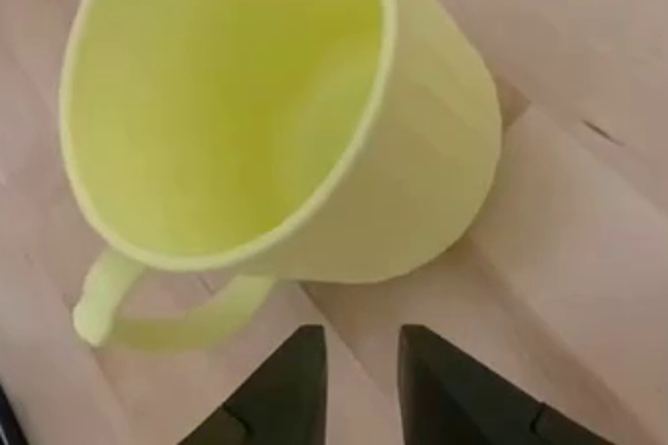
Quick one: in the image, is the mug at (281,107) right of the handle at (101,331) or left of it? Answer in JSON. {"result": "right"}
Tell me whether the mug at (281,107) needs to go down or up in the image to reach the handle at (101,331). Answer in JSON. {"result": "down"}
